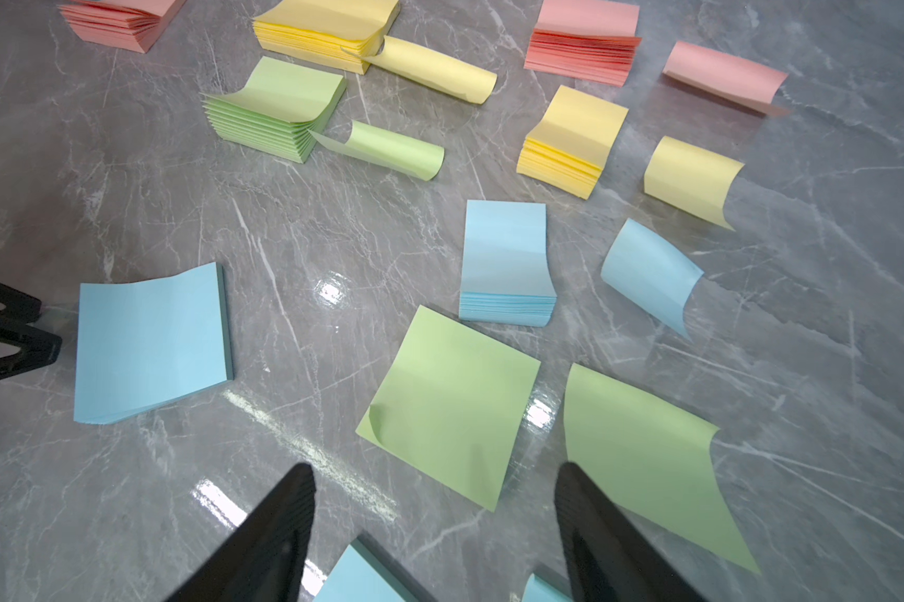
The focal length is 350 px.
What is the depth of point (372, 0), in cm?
31.1
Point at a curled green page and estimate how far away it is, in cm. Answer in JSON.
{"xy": [378, 146], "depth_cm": 25.0}
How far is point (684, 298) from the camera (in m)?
0.212
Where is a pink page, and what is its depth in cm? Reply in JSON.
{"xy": [723, 74], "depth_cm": 25.3}
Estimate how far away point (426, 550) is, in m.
0.181
